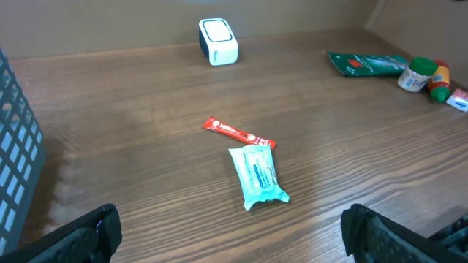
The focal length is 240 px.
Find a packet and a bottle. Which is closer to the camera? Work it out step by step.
Packet: at (252, 158), depth ≈ 43.0 cm
Bottle: at (418, 72), depth ≈ 66.4 cm
Compare the depths: 43.0 < 66.4
Closer: packet
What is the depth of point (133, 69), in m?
0.627
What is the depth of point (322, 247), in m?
0.364
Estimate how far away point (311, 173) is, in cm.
45.9
